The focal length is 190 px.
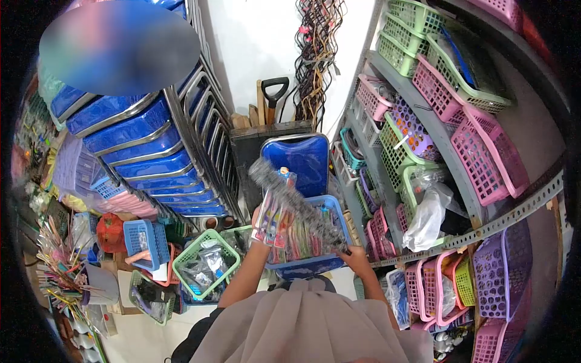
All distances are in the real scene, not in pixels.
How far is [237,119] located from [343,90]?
2.153 feet

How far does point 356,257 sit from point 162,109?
0.635 metres

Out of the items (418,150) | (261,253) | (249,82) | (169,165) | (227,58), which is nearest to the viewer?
(261,253)

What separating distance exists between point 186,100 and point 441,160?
37.37 inches

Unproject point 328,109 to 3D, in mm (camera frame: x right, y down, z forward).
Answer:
(232, -481, 1183)

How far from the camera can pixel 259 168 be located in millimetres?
445

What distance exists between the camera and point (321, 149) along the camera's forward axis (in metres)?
0.848

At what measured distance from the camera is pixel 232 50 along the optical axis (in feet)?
2.362

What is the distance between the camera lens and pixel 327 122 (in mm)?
1290

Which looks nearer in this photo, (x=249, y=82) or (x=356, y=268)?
(x=356, y=268)

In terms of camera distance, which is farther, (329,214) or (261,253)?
(329,214)

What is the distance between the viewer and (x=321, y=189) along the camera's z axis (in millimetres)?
996

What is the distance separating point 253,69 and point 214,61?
0.222 meters

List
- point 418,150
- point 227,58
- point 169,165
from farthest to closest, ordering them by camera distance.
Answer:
1. point 227,58
2. point 418,150
3. point 169,165

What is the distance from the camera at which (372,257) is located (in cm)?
110.5

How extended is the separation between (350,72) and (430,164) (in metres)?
0.660

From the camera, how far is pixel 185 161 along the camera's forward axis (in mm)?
502

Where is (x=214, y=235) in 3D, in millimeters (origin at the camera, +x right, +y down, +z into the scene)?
(-547, 379, 1143)

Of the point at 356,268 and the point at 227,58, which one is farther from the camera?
the point at 227,58

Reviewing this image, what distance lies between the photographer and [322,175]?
3.057 ft

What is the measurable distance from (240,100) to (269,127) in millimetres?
301

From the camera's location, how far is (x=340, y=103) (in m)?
1.116

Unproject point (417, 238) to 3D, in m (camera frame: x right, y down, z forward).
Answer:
(0.378, 0.182, 0.459)
